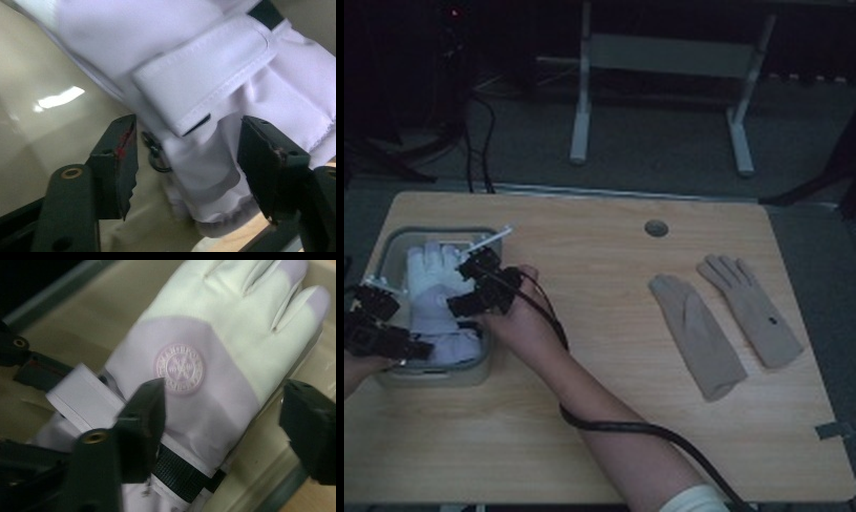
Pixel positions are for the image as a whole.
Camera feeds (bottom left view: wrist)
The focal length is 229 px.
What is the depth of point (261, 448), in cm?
17.3
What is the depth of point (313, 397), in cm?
8.1
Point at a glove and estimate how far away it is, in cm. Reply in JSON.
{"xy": [215, 339], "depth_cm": 13.9}
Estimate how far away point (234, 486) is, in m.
0.17
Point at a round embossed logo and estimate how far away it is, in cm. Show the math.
Position in the image: (180, 367)
Edges: (155, 369), (204, 369)
Span in the image = 204 - 155 = 49 px
Real span ~ 2.8 cm
Depth = focal length * real span / span in the image = 229 * 2.8 / 49 = 13.1 cm
